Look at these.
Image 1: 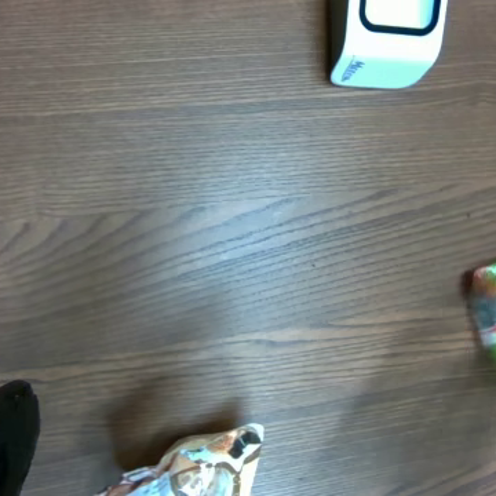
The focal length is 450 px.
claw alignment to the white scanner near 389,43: 10.2 cm to the right; 6.3 cm up
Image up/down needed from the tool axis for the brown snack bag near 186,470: down
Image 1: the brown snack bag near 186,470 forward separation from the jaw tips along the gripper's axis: 15.7 cm
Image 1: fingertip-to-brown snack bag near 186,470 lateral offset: 6.1 cm to the left
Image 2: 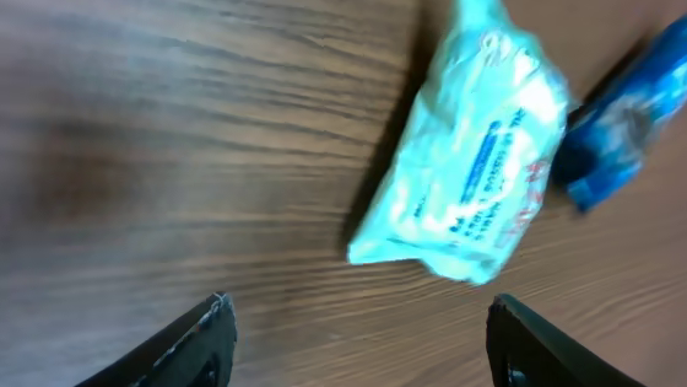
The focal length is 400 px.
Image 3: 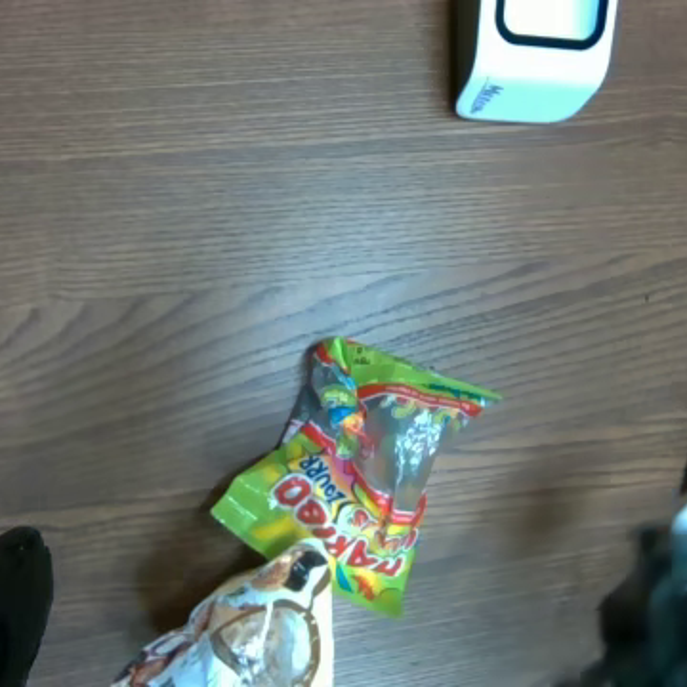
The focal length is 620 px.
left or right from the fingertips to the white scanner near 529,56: right
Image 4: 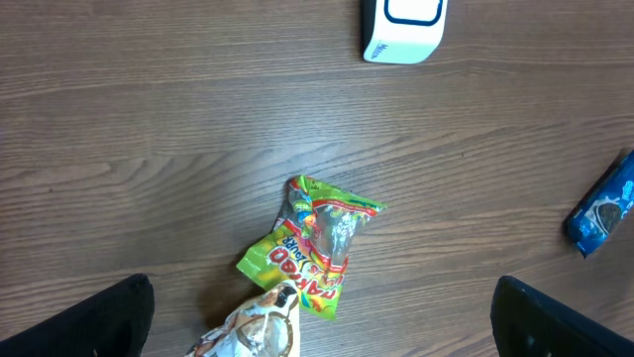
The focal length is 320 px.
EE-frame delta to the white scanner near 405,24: 10.1 cm to the right; 7.0 cm up; 34.5 cm forward
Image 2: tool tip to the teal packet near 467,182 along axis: 7.8 cm
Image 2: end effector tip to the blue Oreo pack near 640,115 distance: 24.6 cm
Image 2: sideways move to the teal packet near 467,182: 4.5 cm to the right
